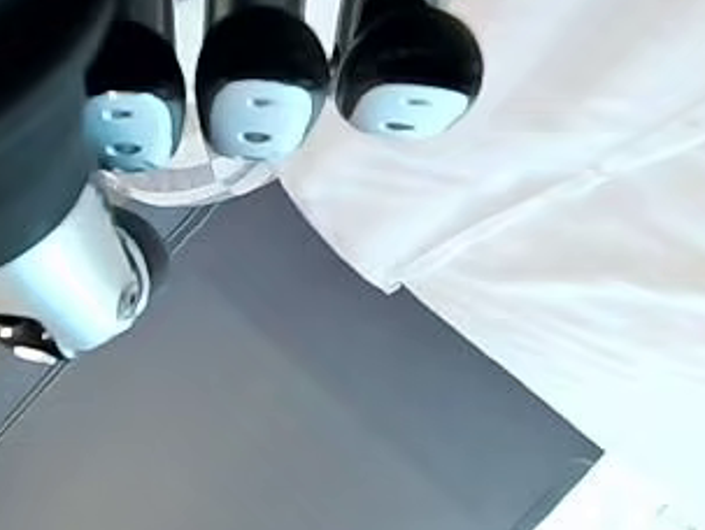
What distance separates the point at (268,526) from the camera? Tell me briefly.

Close to 1.128 m.

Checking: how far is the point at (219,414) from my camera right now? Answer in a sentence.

The camera is 1.123 m from the point at (219,414).

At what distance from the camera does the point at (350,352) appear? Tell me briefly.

1.182 m or so.

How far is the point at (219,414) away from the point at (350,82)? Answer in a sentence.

The distance is about 1.069 m.

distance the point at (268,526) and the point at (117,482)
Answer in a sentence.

They're about 0.249 m apart.

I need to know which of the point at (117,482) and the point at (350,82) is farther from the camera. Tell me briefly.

Farther: the point at (117,482)

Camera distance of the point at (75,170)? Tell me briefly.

Around 0.078 m.

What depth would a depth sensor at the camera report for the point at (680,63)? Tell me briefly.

Around 0.332 m.

